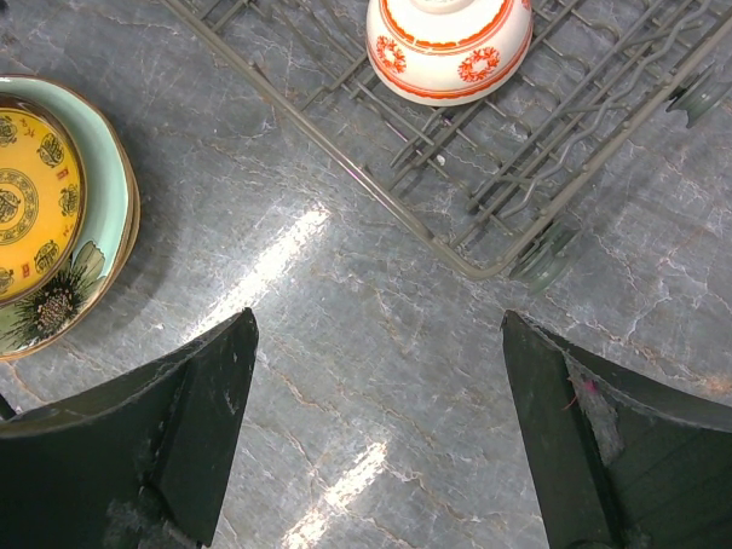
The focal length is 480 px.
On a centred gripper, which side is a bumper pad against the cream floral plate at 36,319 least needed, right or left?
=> right
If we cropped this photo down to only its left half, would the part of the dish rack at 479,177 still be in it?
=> no
